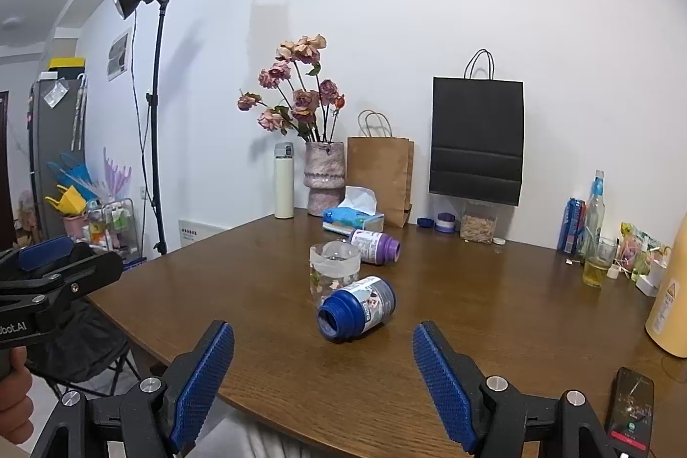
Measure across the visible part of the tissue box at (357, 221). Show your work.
True size ≈ 16.1 cm
Endpoints: (323, 221), (383, 221)
Apparent size = 383 - 323 = 60 px
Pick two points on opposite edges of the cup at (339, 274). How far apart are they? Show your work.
True size ≈ 6.7 cm
Endpoints: (310, 274), (358, 274)
Apparent size = 358 - 310 = 48 px
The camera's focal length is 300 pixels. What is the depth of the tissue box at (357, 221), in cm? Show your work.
Distance = focal length * true size / apparent size = 300 * 16.1 / 60 = 80.5 cm
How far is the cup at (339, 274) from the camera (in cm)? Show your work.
Distance = focal length * true size / apparent size = 300 * 6.7 / 48 = 41.9 cm
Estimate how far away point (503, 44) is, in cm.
63.0
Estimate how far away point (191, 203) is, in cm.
141.9
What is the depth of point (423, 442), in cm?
21.8
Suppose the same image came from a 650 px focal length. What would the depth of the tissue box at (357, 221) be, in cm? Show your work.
Distance = focal length * true size / apparent size = 650 * 16.1 / 60 = 174.4 cm
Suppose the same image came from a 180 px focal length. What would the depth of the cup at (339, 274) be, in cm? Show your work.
Distance = focal length * true size / apparent size = 180 * 6.7 / 48 = 25.1 cm
